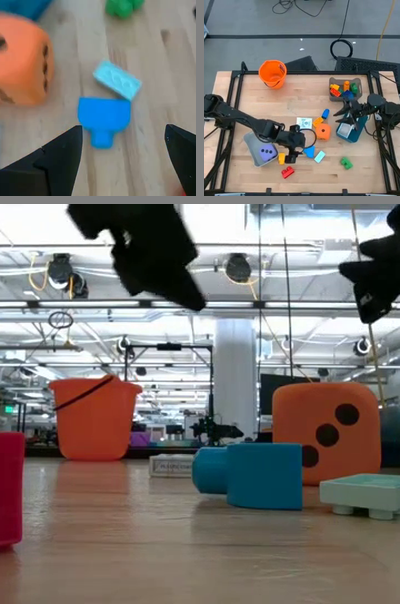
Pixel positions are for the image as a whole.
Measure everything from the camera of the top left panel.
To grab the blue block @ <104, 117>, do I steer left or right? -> left
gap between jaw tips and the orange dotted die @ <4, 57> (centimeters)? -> 13.8 centimeters
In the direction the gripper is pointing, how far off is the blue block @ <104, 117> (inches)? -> 3.6 inches
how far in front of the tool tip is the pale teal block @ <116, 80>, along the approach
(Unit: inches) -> 5.7 inches
